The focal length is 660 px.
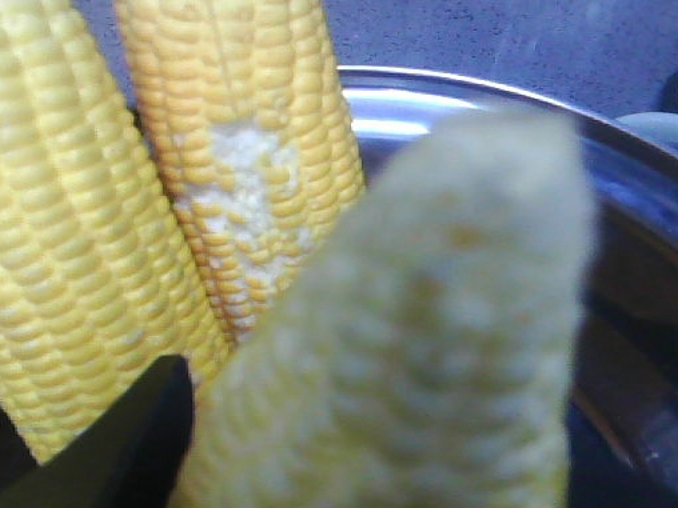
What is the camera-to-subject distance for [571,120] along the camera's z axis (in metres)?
0.181

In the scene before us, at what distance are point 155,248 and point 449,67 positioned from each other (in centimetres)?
31.8

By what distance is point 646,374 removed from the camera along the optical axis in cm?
19.4

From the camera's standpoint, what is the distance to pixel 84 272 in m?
0.120

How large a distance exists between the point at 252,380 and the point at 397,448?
0.018 meters

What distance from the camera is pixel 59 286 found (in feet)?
0.389

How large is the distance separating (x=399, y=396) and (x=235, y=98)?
0.286 feet

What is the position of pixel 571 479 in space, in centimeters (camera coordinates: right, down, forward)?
(2.6, 2.5, 7.7)

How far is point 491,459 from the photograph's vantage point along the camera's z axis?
6.8cm

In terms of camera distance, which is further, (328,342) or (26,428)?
(26,428)

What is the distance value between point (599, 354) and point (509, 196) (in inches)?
6.66

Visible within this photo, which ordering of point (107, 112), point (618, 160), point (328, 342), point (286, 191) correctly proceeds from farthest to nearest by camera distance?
point (618, 160)
point (286, 191)
point (107, 112)
point (328, 342)

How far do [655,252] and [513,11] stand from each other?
31.5 centimetres

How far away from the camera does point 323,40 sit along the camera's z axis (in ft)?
0.458

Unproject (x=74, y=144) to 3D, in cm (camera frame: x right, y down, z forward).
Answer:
(-4.6, -1.9, 11.4)

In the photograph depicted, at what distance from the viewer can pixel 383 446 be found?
63 millimetres

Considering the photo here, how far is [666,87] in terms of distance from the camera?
405 millimetres

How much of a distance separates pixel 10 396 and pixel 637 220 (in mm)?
157

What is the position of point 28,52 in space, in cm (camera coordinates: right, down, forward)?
(-5.0, -3.3, 10.5)

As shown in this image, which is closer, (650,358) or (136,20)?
(136,20)

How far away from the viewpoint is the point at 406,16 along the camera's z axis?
43.6cm

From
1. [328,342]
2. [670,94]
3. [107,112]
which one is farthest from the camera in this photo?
[670,94]

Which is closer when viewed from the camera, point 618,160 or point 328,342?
point 328,342
